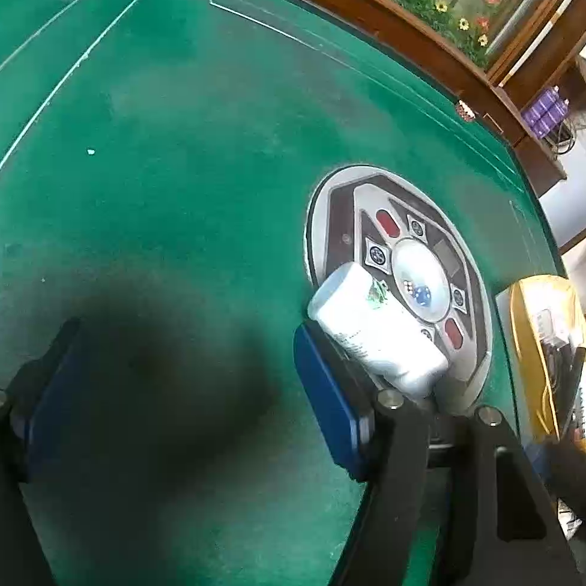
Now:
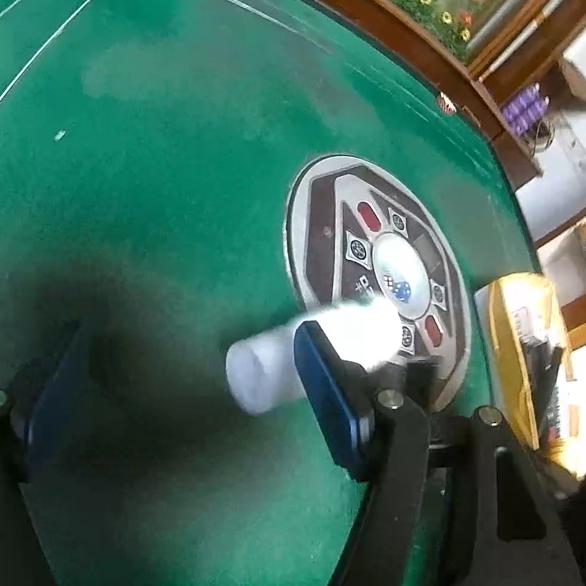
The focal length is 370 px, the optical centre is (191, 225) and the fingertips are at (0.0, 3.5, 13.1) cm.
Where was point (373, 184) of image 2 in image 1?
[391, 192]
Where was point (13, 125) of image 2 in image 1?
[42, 147]
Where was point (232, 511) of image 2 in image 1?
[251, 508]
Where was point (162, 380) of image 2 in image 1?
[183, 383]
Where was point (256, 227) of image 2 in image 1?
[277, 237]
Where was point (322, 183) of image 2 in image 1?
[341, 193]
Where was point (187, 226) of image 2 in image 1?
[209, 238]
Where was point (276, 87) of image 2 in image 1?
[294, 102]
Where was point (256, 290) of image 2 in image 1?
[277, 297]
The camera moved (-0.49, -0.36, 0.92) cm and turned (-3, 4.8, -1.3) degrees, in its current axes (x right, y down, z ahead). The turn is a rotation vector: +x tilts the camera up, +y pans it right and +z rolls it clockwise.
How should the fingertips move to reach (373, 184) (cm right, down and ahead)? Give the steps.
In image 1: (391, 192)
Lens distortion: too large to triangulate
Depth by eye ≈ 26.0 cm
Right of the camera ≈ 14.0 cm
Down from the camera ≈ -3.2 cm
Offset = (right, down, depth) - fingertips = (14.0, -3.2, 26.0) - (0.0, 3.5, 13.1) = (14.0, -6.7, 12.9) cm
Between the fingers? no
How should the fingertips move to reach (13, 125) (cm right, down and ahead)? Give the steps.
In image 1: (42, 147)
Lens distortion: too large to triangulate
Depth by eye ≈ 16.0 cm
Right of the camera ≈ -8.7 cm
Down from the camera ≈ -4.8 cm
Offset = (right, down, depth) - fingertips = (-8.7, -4.8, 16.0) - (0.0, 3.5, 13.1) = (-8.7, -8.3, 2.9) cm
Between the fingers? no
